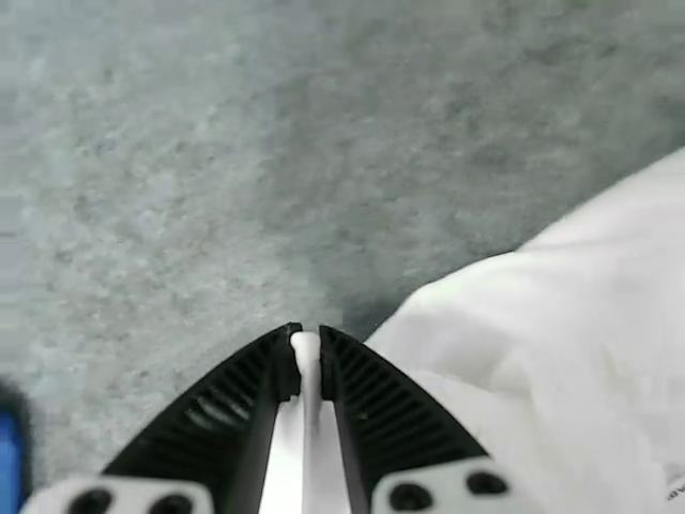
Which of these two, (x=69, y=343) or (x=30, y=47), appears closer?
(x=30, y=47)

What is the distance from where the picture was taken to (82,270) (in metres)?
0.141

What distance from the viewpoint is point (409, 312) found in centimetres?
13.6

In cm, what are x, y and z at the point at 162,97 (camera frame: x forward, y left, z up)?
(12.4, 4.3, 3.9)

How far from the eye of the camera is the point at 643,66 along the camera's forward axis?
0.391ft

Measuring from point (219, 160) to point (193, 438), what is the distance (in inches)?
2.81

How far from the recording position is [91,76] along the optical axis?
0.122 m

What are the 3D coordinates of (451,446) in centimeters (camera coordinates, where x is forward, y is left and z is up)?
(8.4, -2.1, -3.3)

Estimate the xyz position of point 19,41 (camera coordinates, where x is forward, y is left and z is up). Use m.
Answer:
(0.120, 0.077, 0.052)

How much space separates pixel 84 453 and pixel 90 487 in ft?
0.360

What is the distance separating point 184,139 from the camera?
127 mm

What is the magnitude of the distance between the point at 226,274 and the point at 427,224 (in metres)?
0.059

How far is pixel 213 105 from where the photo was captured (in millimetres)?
124

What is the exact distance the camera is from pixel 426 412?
9.3 centimetres

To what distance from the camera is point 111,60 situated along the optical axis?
121 mm

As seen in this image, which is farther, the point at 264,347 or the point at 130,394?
the point at 130,394

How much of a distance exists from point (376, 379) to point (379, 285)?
0.041 metres

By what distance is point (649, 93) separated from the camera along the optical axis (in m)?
0.121

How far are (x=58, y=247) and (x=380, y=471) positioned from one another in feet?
0.361

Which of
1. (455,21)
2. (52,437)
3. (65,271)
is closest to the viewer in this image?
(455,21)

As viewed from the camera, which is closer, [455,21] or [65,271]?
[455,21]

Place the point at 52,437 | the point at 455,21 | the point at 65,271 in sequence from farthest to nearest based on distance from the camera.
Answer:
the point at 52,437 > the point at 65,271 > the point at 455,21

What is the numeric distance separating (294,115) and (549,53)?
0.064 meters
